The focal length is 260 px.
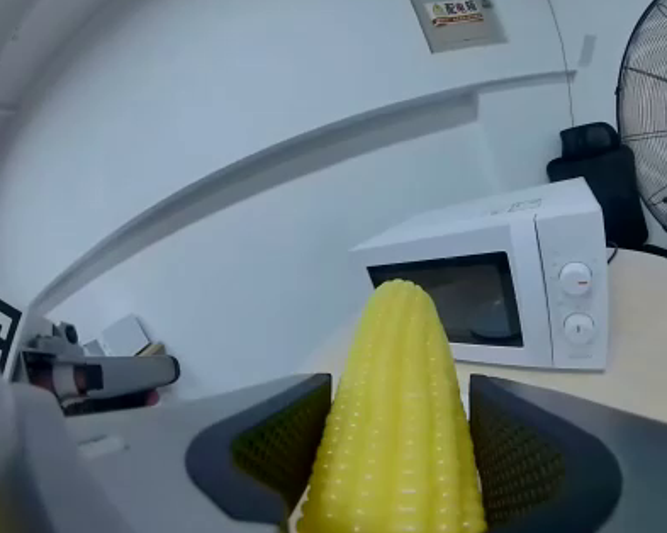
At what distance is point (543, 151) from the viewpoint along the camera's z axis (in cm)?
97.2

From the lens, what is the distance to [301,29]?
99.4cm

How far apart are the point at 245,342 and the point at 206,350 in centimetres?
32.2

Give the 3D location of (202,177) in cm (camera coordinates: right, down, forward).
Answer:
(-67.1, -43.1, 124.5)

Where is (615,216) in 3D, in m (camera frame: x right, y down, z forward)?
(1.352, -0.238, 0.753)

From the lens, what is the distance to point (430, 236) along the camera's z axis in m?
0.357

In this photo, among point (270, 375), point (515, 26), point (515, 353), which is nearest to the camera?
point (515, 353)

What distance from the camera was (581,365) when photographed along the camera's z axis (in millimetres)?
243

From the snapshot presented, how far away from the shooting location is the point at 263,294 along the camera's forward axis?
4.956 ft

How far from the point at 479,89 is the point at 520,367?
4.295ft

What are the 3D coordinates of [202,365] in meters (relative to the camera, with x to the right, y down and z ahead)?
(-0.923, 0.677, 1.726)

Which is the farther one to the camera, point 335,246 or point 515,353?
point 335,246

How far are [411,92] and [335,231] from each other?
787 mm

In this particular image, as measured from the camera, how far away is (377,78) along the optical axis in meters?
1.002

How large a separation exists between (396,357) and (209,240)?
159.7 centimetres

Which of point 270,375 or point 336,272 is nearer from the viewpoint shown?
point 336,272

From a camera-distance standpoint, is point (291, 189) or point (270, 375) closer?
point (291, 189)

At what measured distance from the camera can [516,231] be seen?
25.2cm

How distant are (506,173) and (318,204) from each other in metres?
1.015

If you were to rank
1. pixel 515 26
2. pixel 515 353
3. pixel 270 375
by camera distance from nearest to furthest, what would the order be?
pixel 515 353, pixel 515 26, pixel 270 375

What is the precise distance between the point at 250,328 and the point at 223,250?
0.487m

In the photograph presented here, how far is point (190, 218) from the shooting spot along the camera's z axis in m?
1.475

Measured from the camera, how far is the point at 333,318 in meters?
1.481
